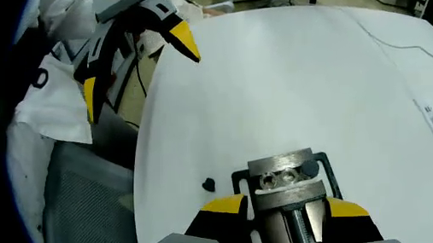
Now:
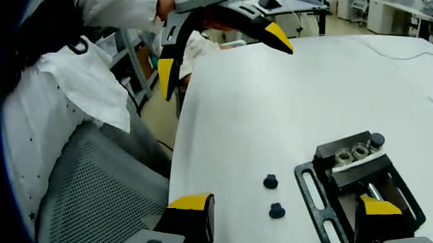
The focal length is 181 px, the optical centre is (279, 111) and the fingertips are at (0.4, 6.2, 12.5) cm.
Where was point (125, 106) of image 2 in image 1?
[84, 117]
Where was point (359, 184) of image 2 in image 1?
[282, 209]
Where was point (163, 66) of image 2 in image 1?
[87, 85]
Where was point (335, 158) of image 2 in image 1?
[261, 179]
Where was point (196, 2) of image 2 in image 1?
[116, 8]
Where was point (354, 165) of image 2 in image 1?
[279, 191]
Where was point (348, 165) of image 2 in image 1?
[273, 190]
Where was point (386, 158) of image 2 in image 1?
[319, 185]
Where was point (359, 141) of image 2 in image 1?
[293, 163]
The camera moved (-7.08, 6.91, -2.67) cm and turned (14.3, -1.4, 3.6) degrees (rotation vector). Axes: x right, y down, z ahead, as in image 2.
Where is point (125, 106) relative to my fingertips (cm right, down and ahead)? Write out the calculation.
Same point in image 1: (84, 117)
Lens distortion: too large to triangulate
Depth ≈ 17.4 cm
Right of the camera ≈ -20.3 cm
Down from the camera ≈ -0.7 cm
From the fingertips = (right, down, depth) − fingertips = (-20.3, -0.7, 17.4) − (0.4, 6.2, 12.5) = (-20.7, -6.9, 4.9) cm
Is that point where the fingertips would close? no
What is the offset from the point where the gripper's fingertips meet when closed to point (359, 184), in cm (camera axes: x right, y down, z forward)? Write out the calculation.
Same point in image 1: (282, 209)
Lens distortion: significant, but it mostly cancels in the depth
Without the rotation = (282, 209) rotated by (-14.3, 1.4, -3.6) degrees = (296, 278)
Parallax in y = 278 − 184 = 94 px
Pixels from centre = 278 − 111 = 167 px
Depth = (focal length × move down − pixels from centre × move ahead) ÷ parallax = (181 × 6.91 − 167 × (-2.67)) ÷ 94 = (1250.71 − (-445.89)) ÷ 94 = 1696.6 ÷ 94 = 18.0 cm
Right of the camera ≈ 9.0 cm
Down from the camera ≈ 8.4 cm
From the fingertips = (right, down, depth) − fingertips = (9.0, 8.4, 18.0) − (0.4, 6.2, 12.5) = (8.6, 2.2, 5.5) cm
Is that point where the fingertips would close? no
